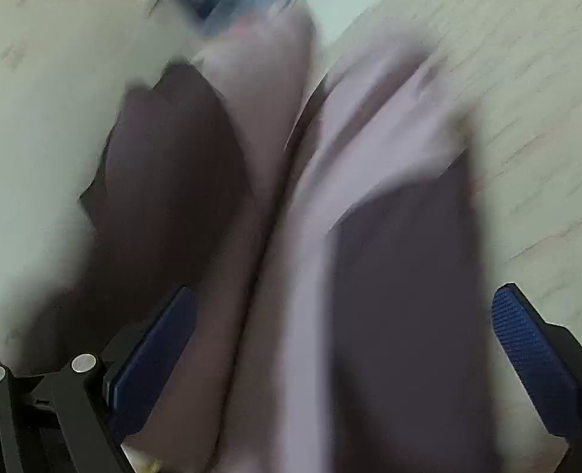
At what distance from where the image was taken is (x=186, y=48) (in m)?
1.229

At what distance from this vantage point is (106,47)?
1272 mm

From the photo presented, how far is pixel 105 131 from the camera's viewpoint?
4.062ft

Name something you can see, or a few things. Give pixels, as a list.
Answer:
- jacket (391, 272)

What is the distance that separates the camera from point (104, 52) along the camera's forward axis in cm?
128.9

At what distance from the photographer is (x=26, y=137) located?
1.047 meters
